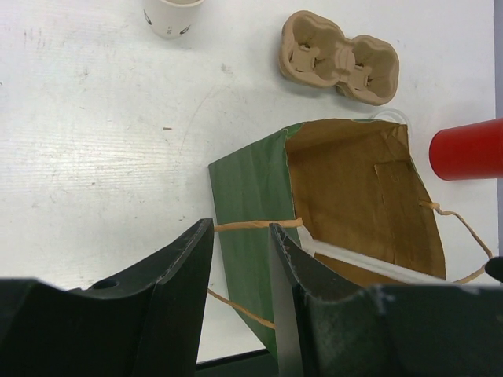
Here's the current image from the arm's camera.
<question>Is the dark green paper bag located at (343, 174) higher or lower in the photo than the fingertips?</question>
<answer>higher</answer>
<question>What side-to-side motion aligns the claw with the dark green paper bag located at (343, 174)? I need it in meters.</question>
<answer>right 0.106</answer>
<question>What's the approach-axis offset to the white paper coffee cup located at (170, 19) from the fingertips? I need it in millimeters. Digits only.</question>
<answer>324</answer>
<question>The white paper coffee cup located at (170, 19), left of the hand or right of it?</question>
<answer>left</answer>
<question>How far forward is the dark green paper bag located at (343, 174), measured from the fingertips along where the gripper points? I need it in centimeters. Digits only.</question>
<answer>15.2</answer>
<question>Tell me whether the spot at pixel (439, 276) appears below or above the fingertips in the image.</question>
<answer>below</answer>
